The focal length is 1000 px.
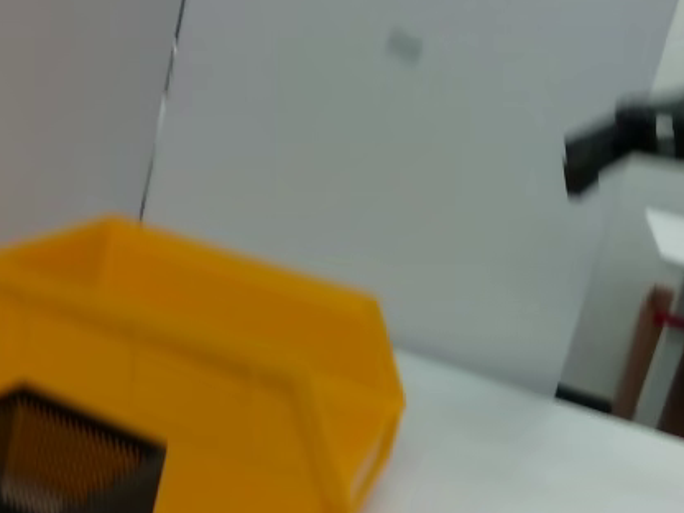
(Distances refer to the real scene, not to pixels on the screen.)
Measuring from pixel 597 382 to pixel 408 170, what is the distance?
2102 millimetres

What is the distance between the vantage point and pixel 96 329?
505 millimetres

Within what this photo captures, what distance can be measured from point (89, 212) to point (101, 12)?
0.171m

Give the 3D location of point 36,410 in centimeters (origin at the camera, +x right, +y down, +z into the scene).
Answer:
(-12.3, 6.2, 40.8)

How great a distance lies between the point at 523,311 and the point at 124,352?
0.459m

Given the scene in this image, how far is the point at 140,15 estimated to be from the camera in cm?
81.1

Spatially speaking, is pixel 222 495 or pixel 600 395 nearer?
pixel 222 495

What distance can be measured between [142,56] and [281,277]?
12.48 inches

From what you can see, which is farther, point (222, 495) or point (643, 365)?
point (643, 365)

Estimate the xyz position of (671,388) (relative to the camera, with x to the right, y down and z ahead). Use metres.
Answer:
(0.803, 0.322, 2.469)

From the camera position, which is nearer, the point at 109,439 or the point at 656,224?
the point at 109,439

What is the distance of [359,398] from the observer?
59.9cm

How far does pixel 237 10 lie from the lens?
2.870 ft

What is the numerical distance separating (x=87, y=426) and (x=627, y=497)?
0.427 m

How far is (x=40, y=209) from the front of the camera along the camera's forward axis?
750 mm

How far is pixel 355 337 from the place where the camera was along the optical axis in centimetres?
59.9

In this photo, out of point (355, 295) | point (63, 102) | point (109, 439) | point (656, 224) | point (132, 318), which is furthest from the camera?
point (656, 224)

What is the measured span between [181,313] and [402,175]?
300 mm

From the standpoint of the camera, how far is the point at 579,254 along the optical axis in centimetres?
85.5

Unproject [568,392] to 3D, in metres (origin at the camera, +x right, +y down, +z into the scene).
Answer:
(0.636, 0.382, 2.842)

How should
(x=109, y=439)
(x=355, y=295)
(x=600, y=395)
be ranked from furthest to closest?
(x=600, y=395) → (x=355, y=295) → (x=109, y=439)

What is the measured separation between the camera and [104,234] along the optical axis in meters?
0.634

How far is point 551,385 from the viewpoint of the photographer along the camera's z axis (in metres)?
0.885
